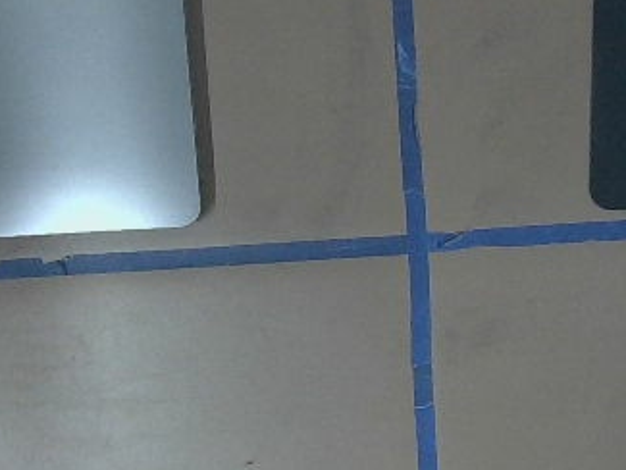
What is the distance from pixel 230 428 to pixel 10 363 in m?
0.12

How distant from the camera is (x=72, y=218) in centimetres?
45.2

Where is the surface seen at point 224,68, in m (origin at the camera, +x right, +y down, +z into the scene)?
(-0.043, -0.080, 0.448)

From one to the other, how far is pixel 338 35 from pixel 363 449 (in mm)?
209

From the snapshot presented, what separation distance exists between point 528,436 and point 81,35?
29.8cm

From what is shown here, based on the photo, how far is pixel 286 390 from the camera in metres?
0.46

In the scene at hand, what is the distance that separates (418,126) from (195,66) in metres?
0.11

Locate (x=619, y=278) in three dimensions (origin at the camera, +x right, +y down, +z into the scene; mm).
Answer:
(154, 22, 444)

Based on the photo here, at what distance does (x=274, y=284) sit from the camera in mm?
455

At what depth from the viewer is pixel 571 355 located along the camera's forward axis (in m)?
0.45

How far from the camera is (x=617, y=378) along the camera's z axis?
0.45 metres

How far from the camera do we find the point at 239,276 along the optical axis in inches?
17.95

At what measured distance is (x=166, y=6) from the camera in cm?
44.1

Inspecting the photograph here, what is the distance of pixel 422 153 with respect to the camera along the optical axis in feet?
1.46

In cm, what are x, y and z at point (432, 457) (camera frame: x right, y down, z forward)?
(6.2, 11.6, 45.8)

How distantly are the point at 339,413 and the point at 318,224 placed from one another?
0.10 m

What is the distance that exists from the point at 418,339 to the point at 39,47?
233 mm

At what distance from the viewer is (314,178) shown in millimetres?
450
